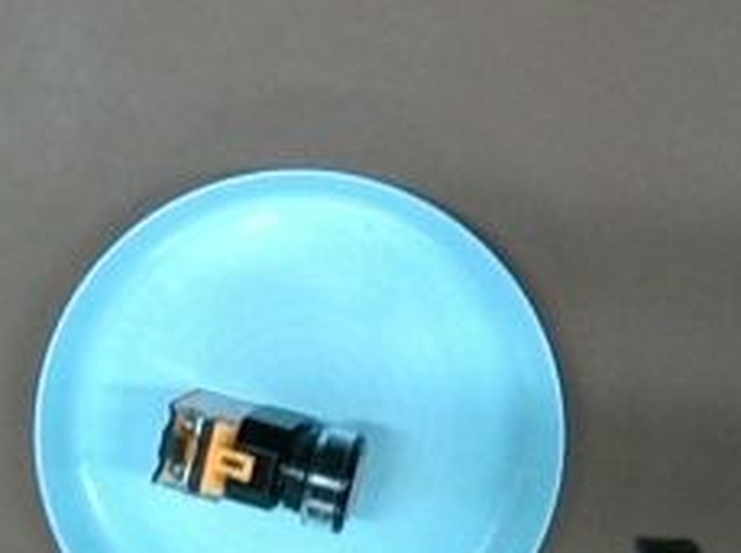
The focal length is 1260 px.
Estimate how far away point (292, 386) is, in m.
0.455
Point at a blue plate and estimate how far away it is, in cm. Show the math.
Location: (318, 295)
Opposite edges: (37, 434), (561, 434)
Span in the image = 561 - 37 = 524 px
True span ~ 18.6 cm
Depth = focal length * true span / span in the image = 1260 * 18.6 / 524 = 44.7 cm
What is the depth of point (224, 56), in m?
0.463
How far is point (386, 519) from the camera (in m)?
0.452
